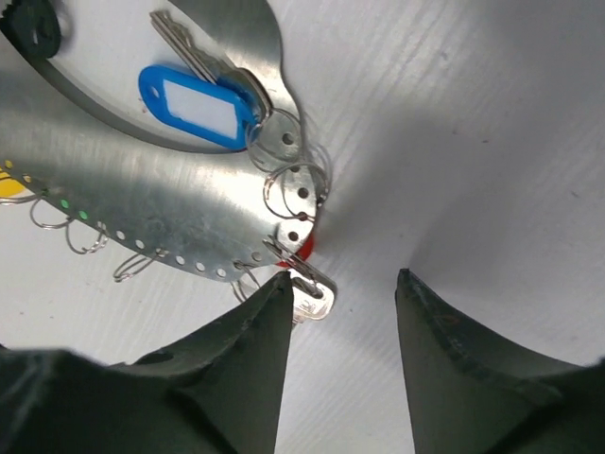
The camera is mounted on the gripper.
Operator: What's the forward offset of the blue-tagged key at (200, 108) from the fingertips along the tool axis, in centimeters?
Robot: 4.4
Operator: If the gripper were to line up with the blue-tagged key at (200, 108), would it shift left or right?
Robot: left
